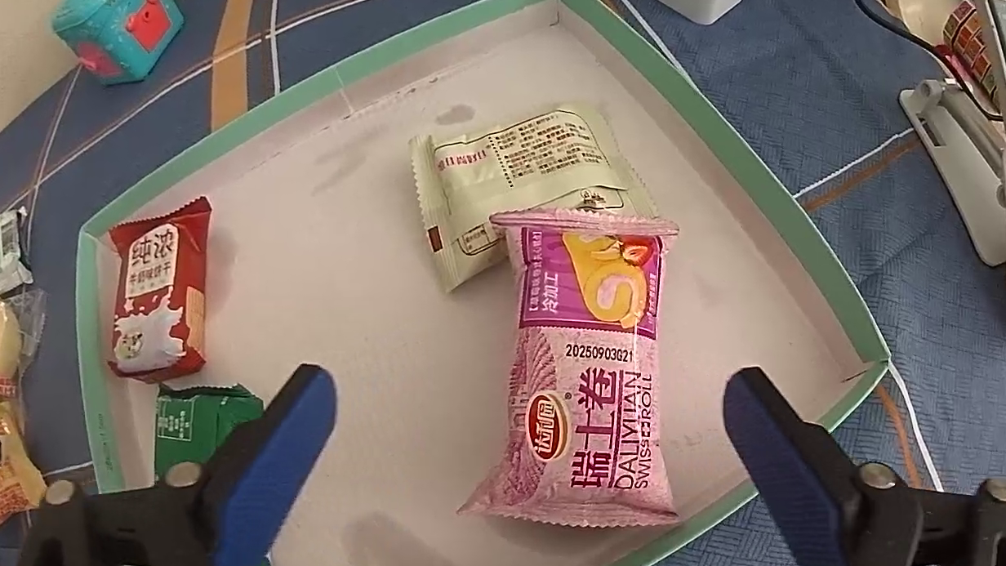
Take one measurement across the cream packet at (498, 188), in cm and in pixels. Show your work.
Actual size ≈ 8.5 cm
Endpoints: (421, 219), (615, 143)
Size in pixels = sqrt((615 - 421)^2 + (219 - 143)^2) = 208 px
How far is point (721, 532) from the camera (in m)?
0.14
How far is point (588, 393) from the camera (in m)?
0.13
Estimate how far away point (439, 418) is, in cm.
16.5
